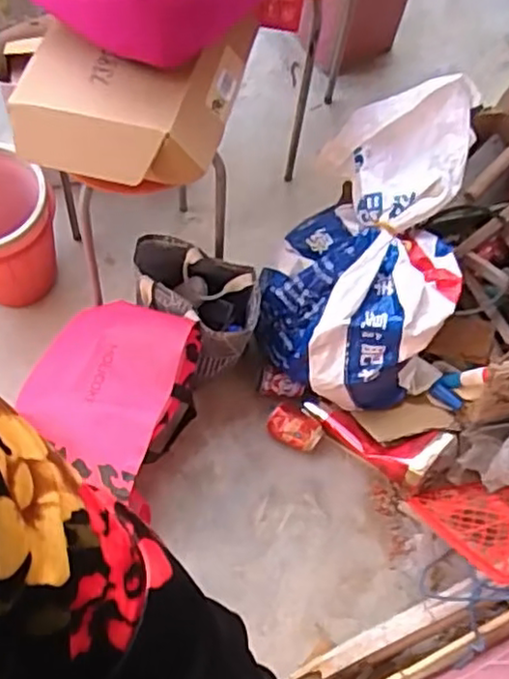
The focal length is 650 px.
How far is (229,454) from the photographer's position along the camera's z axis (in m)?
1.368

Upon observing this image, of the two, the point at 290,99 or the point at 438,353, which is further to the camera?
the point at 290,99

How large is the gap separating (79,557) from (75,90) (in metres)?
0.989

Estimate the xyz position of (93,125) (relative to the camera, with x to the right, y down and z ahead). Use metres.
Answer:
(-0.245, -0.309, 1.028)

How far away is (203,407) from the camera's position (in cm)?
140.0

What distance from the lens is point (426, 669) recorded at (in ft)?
3.614

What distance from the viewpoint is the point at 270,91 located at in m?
1.858

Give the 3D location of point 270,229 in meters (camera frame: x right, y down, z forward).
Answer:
(0.030, -0.240, 1.595)

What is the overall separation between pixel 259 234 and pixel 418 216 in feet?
1.400

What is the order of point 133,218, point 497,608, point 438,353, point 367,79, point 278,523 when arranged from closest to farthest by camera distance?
1. point 497,608
2. point 278,523
3. point 438,353
4. point 133,218
5. point 367,79

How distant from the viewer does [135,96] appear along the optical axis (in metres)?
1.052

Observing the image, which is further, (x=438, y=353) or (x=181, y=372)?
(x=438, y=353)

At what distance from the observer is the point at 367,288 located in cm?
123.0

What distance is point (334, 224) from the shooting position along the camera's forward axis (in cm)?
132.3

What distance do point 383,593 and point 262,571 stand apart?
0.248m

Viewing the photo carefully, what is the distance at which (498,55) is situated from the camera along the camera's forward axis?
1917mm

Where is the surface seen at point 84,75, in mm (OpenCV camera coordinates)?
(-269, -397, 1084)

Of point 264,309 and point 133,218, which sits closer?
point 264,309

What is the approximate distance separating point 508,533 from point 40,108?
1.030 m

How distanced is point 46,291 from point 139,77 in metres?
0.581

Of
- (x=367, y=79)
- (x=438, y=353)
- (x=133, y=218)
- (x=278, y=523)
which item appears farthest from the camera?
(x=367, y=79)

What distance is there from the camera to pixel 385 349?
1.254 metres

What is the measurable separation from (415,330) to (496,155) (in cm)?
47.3
